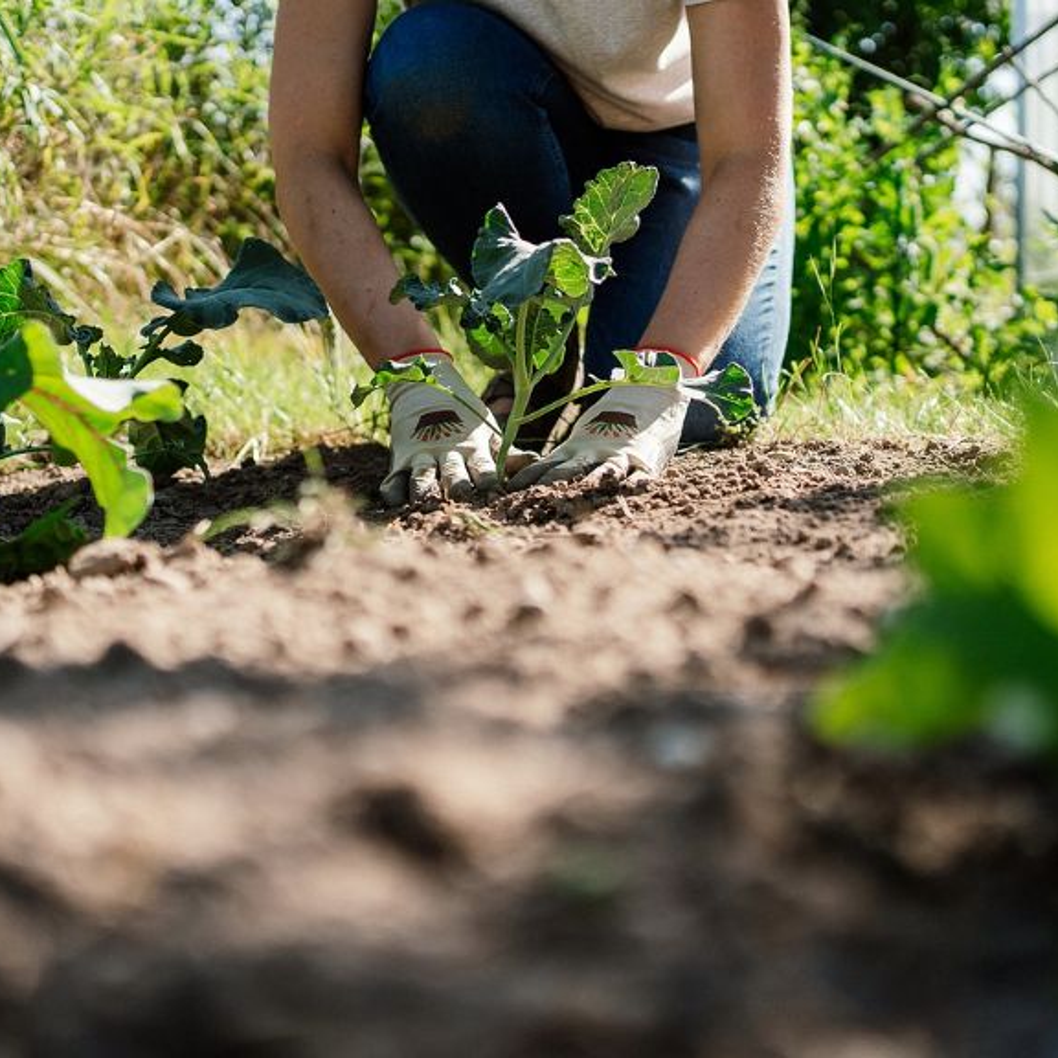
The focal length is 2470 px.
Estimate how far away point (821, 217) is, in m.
2.893
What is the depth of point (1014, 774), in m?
1.238
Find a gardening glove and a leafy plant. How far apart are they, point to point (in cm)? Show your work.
Gardening glove: pixel (618, 438), depth ≈ 207.0 cm
Leafy plant: pixel (551, 305), depth ≈ 201.5 cm
Offset in the image plane ≈ 12.0 cm
Depth offset = 207.0 - 201.5 = 5.5 cm
Total distance = √(offset in the image plane² + depth offset²) = √(12.0² + 5.5²) = 13.2 cm
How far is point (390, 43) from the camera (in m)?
2.410
